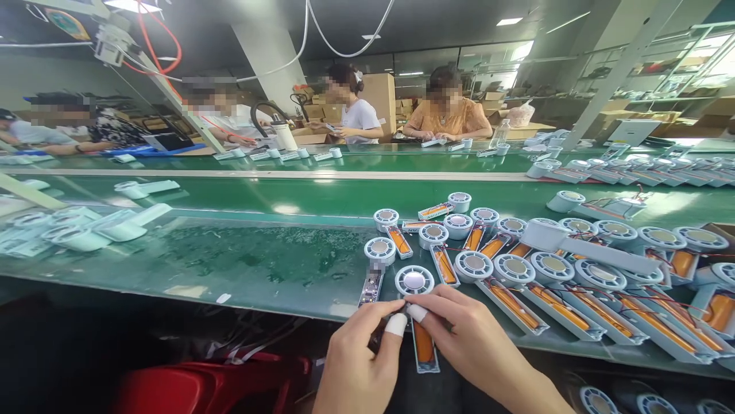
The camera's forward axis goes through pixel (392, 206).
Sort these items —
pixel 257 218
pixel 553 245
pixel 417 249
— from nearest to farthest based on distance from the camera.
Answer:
pixel 553 245, pixel 417 249, pixel 257 218

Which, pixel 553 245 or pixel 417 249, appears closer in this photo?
pixel 553 245

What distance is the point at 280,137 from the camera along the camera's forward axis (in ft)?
3.887

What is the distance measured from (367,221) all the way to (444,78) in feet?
3.292

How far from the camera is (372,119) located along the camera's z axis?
4.292 ft

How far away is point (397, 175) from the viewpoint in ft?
3.719

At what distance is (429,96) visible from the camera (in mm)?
1050

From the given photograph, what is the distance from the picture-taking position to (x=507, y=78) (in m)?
7.193

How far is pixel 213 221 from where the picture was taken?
545 mm

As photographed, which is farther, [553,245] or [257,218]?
[257,218]

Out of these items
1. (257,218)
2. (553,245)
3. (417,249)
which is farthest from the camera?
(257,218)

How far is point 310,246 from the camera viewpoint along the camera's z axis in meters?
0.427

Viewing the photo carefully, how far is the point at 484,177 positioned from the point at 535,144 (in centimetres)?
48.2

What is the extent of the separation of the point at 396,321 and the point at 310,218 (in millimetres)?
422

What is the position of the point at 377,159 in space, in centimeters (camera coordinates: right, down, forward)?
(-13.6, -57.0, 165.0)

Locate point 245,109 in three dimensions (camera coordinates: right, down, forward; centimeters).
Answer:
(-133.1, -116.8, 164.5)

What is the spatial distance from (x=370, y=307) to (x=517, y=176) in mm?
807

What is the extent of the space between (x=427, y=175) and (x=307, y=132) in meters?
1.685

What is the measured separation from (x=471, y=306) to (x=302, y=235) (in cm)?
41.1

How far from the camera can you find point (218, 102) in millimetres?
1520

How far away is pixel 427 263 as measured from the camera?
371 mm

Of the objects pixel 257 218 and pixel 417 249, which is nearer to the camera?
pixel 417 249

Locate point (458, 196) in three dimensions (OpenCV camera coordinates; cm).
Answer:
(18.1, -3.7, 49.3)
